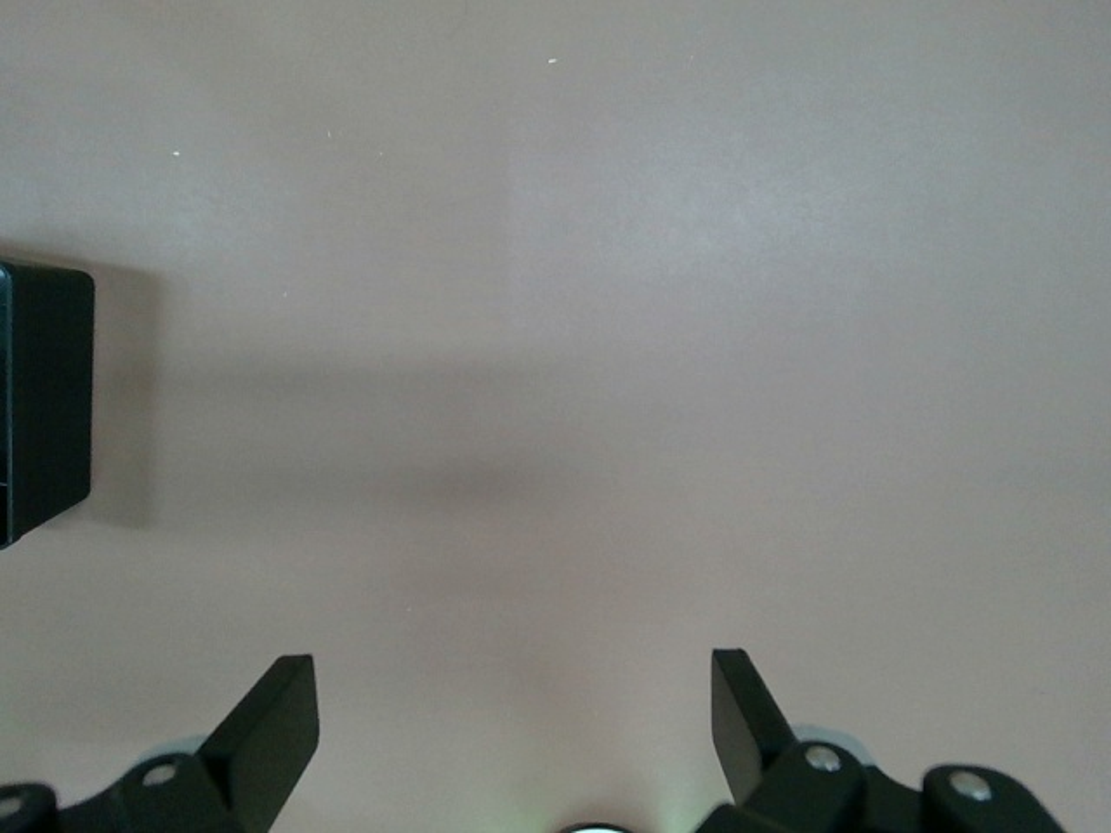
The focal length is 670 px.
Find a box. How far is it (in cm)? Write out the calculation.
Pixel: (44, 398)
Edge pixels: (47, 266), (47, 521)
Size in the image = 521 − 266 = 255 px
Actual size ≈ 22.2 cm
Distance = focal length × actual size ÷ size in the image = 670 × 22.2 ÷ 255 = 58.3 cm
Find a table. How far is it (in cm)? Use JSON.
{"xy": [512, 667], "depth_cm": 66.0}
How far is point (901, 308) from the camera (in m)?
0.568
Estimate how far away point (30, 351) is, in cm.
52.7
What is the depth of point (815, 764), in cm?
10.2
